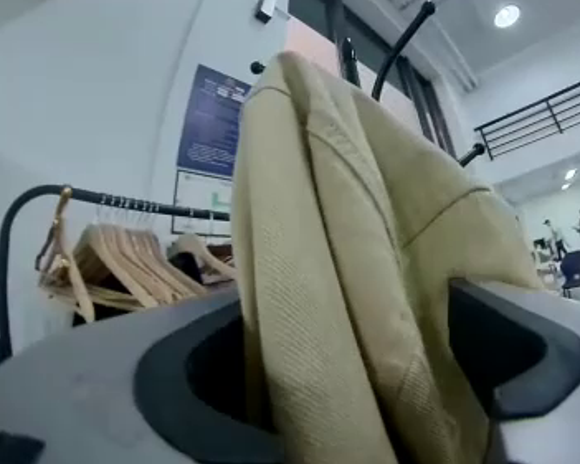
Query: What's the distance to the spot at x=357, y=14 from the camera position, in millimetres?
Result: About 2421 mm from the camera.
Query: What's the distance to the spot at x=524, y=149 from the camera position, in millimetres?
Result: About 3146 mm from the camera.
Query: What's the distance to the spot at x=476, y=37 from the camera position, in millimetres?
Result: About 2878 mm from the camera.
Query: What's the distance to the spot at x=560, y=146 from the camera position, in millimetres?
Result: About 2573 mm from the camera.
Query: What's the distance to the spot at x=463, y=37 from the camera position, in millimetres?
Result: About 2976 mm from the camera.
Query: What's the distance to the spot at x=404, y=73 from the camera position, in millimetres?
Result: About 3040 mm from the camera.
